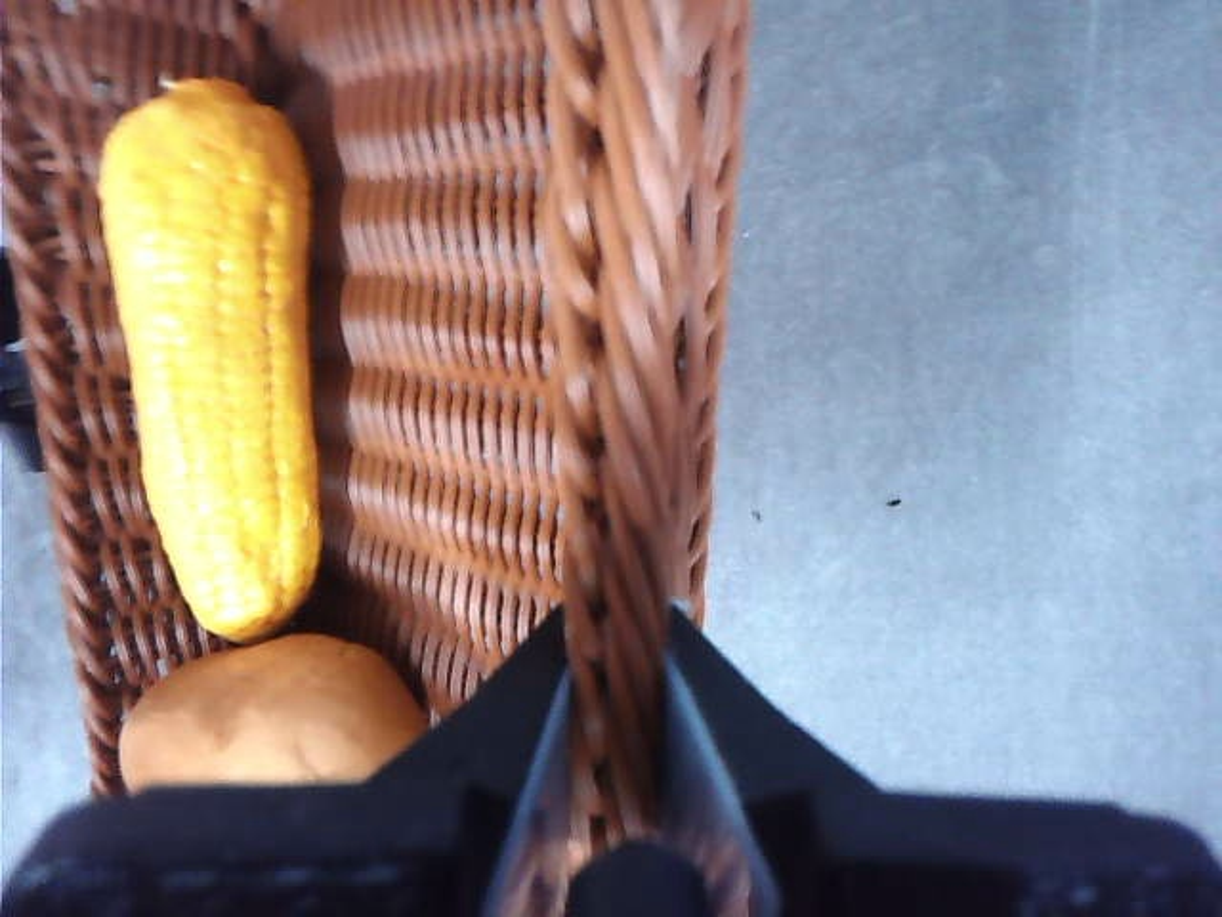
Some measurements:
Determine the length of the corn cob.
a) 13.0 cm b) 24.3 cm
a)
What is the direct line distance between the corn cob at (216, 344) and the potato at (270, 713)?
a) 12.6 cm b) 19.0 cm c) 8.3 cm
c)
